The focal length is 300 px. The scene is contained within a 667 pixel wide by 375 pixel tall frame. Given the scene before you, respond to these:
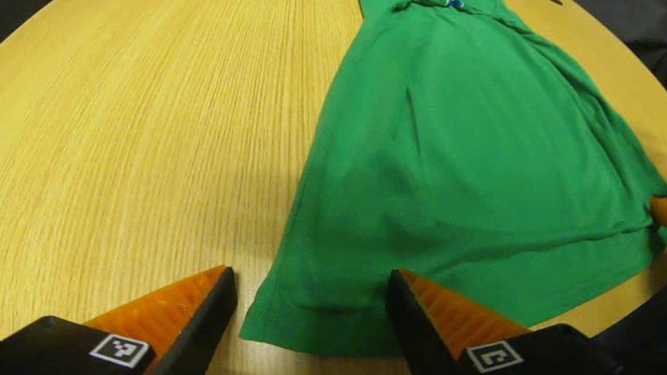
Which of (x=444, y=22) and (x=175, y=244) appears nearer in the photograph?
(x=175, y=244)

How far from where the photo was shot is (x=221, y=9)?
0.219 m

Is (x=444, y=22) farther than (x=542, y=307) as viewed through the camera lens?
Yes

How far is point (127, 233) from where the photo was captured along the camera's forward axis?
130mm

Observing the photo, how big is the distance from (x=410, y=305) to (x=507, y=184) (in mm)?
111

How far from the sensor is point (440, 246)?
141mm

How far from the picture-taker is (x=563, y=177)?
164 mm

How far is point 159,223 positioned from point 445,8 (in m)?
0.347

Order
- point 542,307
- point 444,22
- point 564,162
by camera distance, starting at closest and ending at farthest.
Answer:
1. point 542,307
2. point 564,162
3. point 444,22

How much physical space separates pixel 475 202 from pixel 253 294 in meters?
0.128

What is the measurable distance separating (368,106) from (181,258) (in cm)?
14.6

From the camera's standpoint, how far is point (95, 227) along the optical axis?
128 mm

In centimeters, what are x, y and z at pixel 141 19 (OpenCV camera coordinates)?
(-20.2, -18.4, 20.6)

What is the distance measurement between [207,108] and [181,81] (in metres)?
0.039

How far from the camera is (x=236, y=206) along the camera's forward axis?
0.476ft

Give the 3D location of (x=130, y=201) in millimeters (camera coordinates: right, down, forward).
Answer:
(-113, 14, 138)

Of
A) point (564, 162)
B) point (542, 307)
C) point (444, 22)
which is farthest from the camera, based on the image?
point (444, 22)

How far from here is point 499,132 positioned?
7.03 inches

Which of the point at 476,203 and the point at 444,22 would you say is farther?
the point at 444,22

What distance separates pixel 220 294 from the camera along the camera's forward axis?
10.4cm

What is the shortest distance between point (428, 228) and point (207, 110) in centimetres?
15.2

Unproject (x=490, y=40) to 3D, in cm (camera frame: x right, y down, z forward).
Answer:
(15.9, -15.8, 22.8)

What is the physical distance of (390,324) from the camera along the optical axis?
0.409 feet
